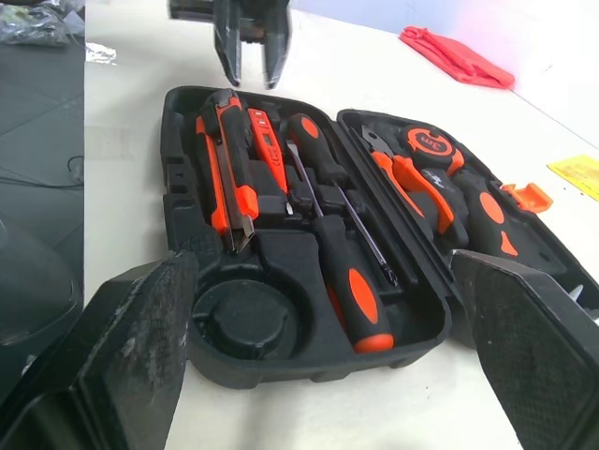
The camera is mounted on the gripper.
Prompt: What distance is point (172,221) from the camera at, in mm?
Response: It's roughly 201 mm from the lens.

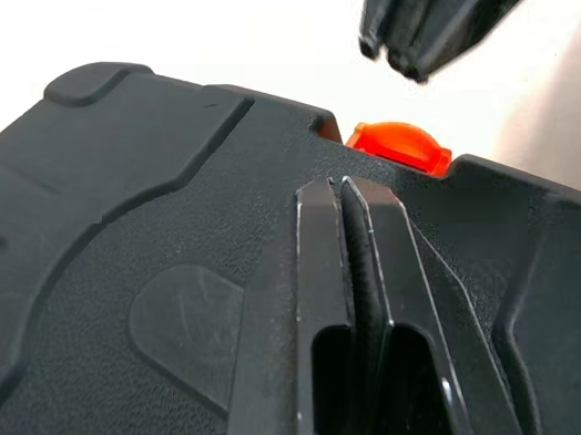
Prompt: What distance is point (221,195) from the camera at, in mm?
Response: It's roughly 134 mm from the lens.

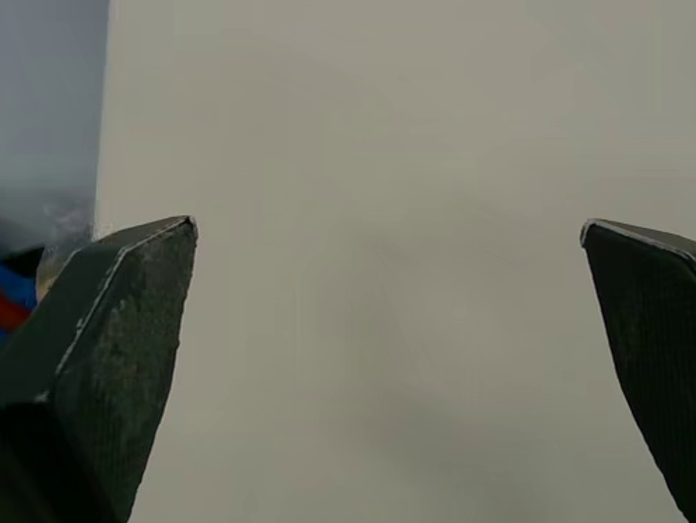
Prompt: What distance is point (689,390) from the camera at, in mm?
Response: It's roughly 68 mm from the lens.

